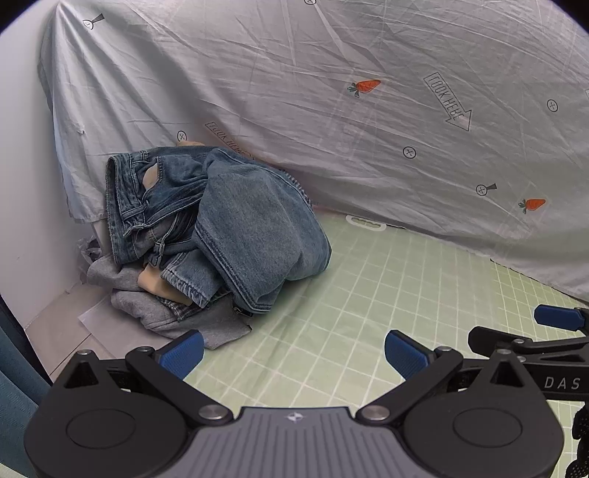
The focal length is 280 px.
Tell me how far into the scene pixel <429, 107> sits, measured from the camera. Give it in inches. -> ~17.3in.
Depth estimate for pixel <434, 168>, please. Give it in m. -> ~0.501m.
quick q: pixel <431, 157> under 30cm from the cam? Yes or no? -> No.
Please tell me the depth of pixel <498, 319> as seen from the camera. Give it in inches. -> ~14.9in.
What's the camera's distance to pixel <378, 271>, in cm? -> ~46.9cm.
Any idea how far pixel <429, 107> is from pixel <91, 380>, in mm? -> ~616mm.
